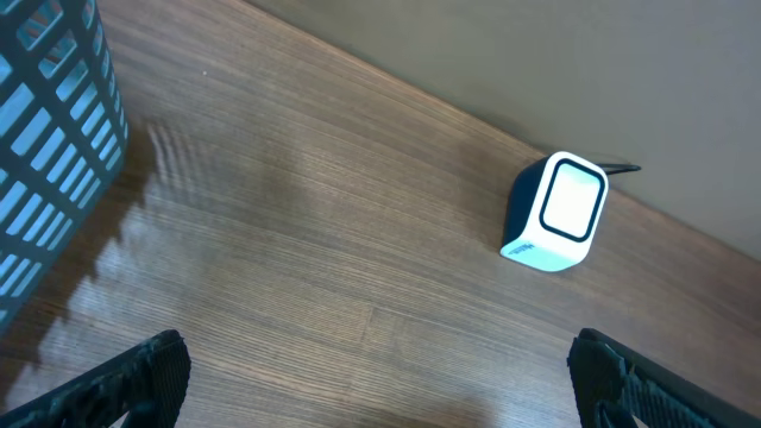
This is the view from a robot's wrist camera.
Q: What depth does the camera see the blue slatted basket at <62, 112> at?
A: It's about 8.7 inches away.
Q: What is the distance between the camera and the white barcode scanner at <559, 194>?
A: The camera is 16.8 inches from the white barcode scanner at <559, 194>.
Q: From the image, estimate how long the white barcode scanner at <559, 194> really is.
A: 5.5 inches, roughly.
